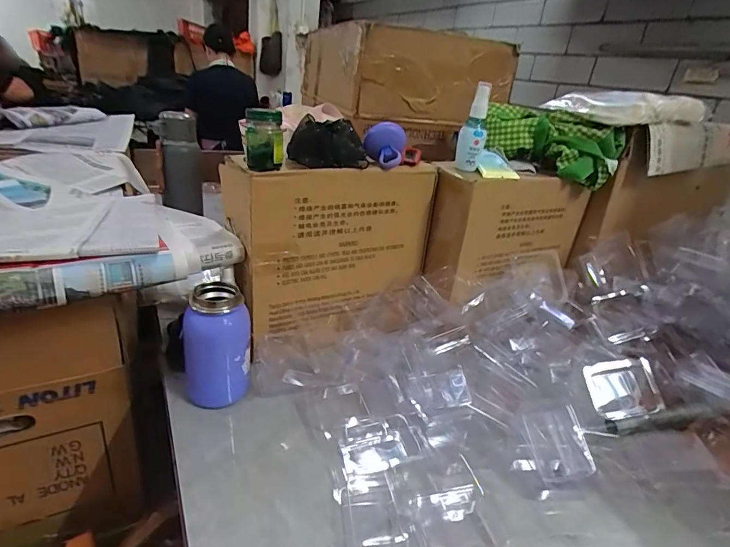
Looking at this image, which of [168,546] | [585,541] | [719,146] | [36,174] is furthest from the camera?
[36,174]

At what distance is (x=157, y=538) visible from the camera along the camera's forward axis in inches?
25.33

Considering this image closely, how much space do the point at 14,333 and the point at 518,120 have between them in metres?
0.77

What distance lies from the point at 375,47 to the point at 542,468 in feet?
2.25

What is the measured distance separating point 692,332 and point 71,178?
47.58 inches

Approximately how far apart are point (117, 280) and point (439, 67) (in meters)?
0.67

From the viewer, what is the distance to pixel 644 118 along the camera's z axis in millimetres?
636

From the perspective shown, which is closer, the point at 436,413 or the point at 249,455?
the point at 249,455

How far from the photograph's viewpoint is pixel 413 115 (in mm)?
821

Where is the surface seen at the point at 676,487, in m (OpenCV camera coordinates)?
(0.353, 0.243, 0.488)

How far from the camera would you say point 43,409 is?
0.57 meters

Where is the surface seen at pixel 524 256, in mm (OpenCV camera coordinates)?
(268, -28, 725)

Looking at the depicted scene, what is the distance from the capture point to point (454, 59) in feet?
2.68

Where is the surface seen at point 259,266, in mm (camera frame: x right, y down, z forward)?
(-137, -10, 561)

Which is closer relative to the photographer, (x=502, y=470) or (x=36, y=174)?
(x=502, y=470)

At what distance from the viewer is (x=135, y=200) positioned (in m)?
0.69

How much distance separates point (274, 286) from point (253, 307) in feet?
0.13

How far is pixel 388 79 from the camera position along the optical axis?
783mm

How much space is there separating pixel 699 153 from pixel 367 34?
23.55 inches

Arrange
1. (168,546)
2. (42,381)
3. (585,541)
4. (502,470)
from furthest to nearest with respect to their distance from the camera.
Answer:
(168,546)
(42,381)
(502,470)
(585,541)

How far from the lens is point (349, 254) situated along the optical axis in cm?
62.1

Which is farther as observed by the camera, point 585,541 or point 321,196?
point 321,196

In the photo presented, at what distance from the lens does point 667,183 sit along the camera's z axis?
2.559 feet
